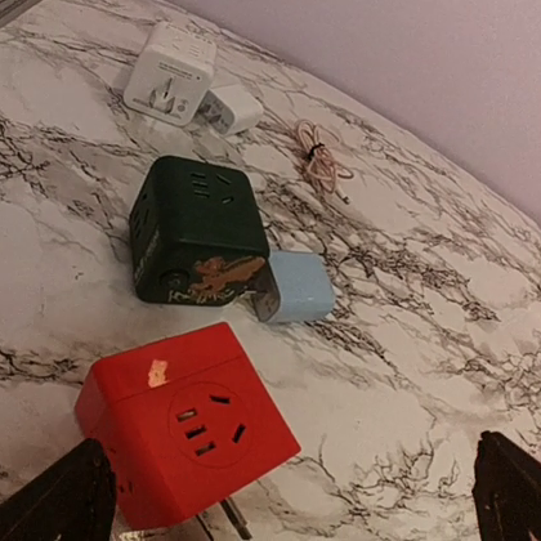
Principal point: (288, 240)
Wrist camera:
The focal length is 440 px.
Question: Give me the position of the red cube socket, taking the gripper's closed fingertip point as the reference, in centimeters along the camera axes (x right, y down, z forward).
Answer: (-3.4, 0.7, 3.9)

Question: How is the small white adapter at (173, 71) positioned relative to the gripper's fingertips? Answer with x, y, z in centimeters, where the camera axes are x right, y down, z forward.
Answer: (-8.4, -17.3, 19.5)

